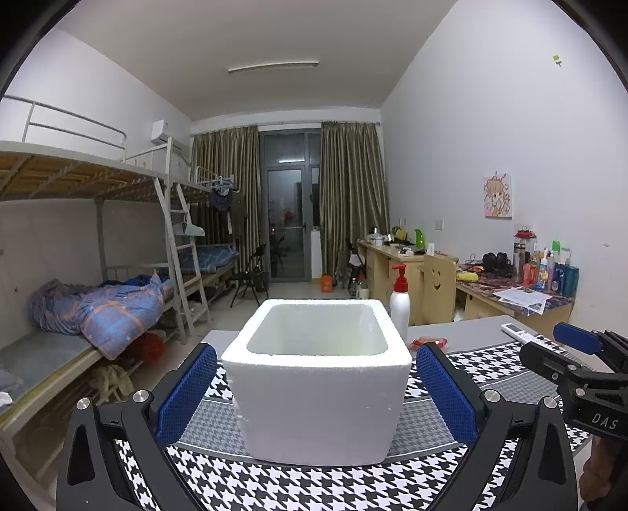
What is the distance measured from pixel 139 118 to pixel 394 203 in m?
3.901

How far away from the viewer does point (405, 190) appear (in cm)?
299.8

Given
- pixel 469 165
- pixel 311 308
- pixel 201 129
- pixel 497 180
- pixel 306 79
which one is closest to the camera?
pixel 311 308

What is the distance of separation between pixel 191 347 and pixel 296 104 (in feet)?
12.850

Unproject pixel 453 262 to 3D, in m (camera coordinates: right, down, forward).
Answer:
(0.683, -0.054, 1.069)

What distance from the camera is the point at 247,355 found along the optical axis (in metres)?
0.207

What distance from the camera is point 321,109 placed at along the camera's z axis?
3.498 m

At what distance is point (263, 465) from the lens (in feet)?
0.738

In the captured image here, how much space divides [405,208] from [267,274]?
7.504ft

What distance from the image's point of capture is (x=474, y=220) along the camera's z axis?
5.264 ft

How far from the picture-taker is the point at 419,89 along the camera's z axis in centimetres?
203.3

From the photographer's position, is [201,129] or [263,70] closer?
[263,70]

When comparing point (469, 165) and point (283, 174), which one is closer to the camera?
point (469, 165)

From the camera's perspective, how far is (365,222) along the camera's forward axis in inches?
152.05

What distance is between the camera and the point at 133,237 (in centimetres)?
229.8

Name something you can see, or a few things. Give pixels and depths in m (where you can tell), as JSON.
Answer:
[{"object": "houndstooth cloth", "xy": [275, 488]}, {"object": "white foam box", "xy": [318, 377], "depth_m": 0.194}, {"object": "bunk bed", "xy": [49, 357]}]

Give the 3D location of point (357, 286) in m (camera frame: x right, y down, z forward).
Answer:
(0.530, 0.167, 3.058)

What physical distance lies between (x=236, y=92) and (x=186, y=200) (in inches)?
72.84
